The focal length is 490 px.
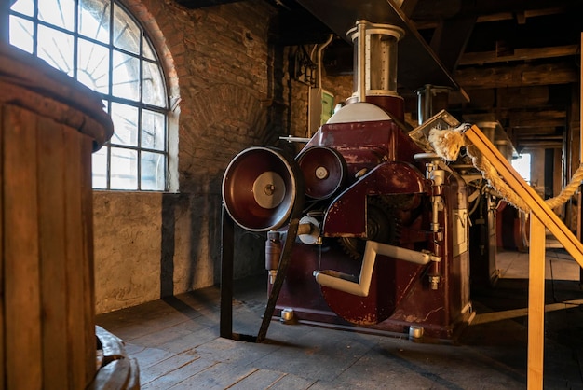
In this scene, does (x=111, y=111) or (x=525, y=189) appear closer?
(x=525, y=189)

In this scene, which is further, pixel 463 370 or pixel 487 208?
pixel 487 208

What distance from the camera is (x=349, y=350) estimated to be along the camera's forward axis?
3.01 metres

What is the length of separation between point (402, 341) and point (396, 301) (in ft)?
1.04

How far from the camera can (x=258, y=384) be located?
7.98 feet

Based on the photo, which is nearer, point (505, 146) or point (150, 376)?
point (150, 376)

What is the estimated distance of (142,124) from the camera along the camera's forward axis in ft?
14.2

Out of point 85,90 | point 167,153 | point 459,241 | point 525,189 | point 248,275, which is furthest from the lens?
point 248,275

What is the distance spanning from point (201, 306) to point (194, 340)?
926 millimetres

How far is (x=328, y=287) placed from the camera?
3.15 meters

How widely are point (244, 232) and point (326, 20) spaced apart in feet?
8.04

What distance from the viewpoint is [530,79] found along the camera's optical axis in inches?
291

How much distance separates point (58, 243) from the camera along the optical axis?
0.95m

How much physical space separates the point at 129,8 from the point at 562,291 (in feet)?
16.4

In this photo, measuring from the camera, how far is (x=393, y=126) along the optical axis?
343 cm

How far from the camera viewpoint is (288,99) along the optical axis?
20.9ft

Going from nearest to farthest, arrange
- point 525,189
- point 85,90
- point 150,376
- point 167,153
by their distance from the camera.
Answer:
point 85,90 → point 525,189 → point 150,376 → point 167,153

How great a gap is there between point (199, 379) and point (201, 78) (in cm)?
309

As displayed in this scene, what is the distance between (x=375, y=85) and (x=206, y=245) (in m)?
2.27

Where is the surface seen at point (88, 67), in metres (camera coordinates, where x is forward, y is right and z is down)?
(3.77, -1.57, -0.98)

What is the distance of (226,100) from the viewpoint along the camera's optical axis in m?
5.13

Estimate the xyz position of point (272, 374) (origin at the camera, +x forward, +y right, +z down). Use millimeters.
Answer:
(2574, -100, 943)

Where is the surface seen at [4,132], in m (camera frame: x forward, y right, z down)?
(0.83, -0.49, -0.11)
